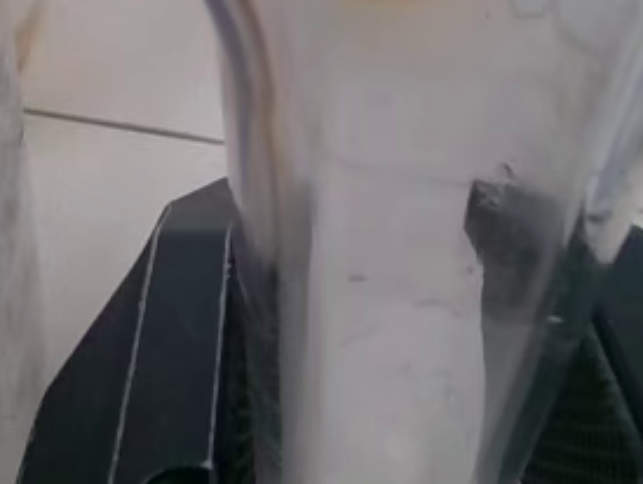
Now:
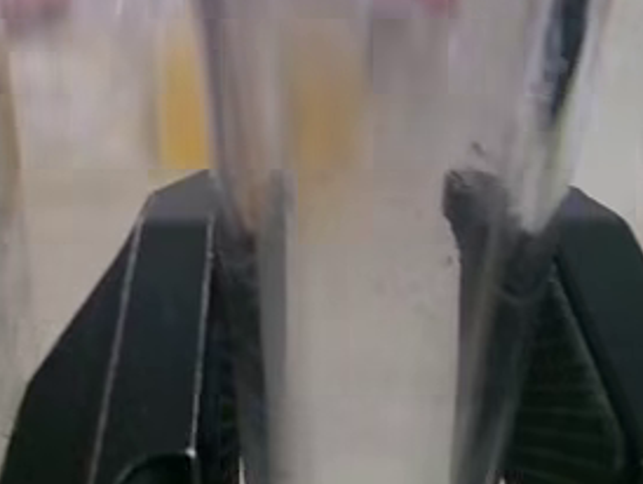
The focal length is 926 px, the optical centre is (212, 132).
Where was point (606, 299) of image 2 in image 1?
on the gripper
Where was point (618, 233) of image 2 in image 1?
on the gripper
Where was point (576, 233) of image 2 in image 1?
on the gripper
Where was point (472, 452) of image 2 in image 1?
on the gripper
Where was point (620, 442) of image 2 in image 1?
on the gripper
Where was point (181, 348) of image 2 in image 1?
on the gripper
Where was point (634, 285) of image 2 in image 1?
on the gripper
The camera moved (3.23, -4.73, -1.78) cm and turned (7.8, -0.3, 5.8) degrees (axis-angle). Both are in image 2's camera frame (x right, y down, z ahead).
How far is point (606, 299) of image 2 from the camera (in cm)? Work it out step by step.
Match in image 1: it moves with the camera, so can't triangulate
Depth by eye ~ 6.5 cm
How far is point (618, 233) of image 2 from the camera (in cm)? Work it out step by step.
Match in image 1: it moves with the camera, so can't triangulate
Depth by eye ~ 6.7 cm
